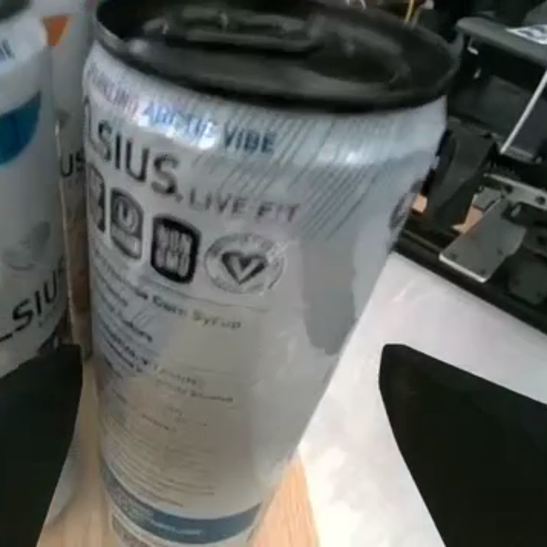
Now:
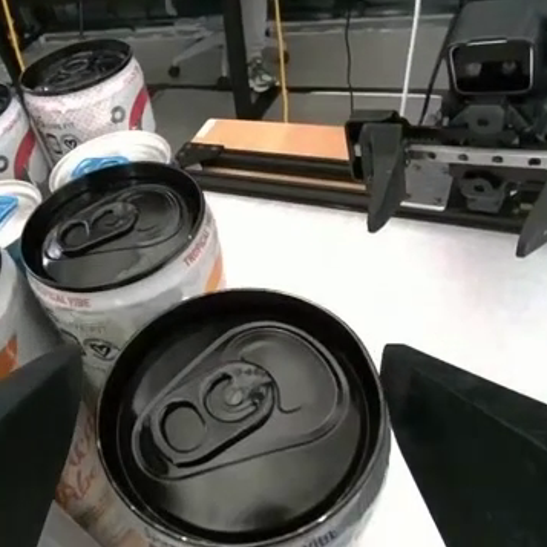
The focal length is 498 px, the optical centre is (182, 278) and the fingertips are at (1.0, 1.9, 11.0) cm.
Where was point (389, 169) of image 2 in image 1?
[463, 178]
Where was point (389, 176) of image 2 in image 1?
[460, 185]
